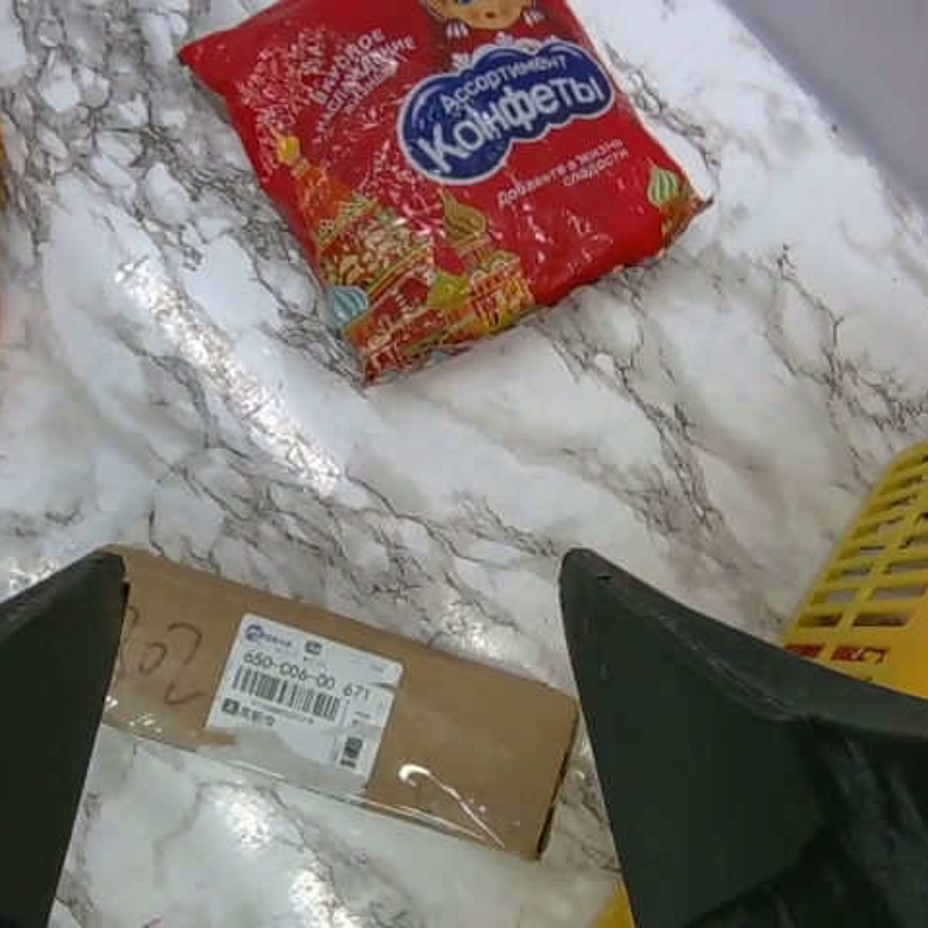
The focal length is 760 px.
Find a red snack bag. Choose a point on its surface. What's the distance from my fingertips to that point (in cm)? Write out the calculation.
Where the fingertips would meet: pixel (339, 568), depth ~ 14.9 cm
Red snack bag: pixel (457, 165), depth ~ 39.0 cm
Forward = object depth - fingertip depth = 39.0 - 14.9 = 24.1 cm
Right of the fingertips ~ 5.1 cm
Down from the fingertips ~ -17.6 cm
Distance = sqrt(forward**2 + right**2 + down**2) = sqrt(24.1**2 + 5.1**2 + (-17.6)**2) = 30.3 cm
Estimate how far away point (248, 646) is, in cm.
33.9
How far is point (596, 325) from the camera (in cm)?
43.6
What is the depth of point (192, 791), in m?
0.40
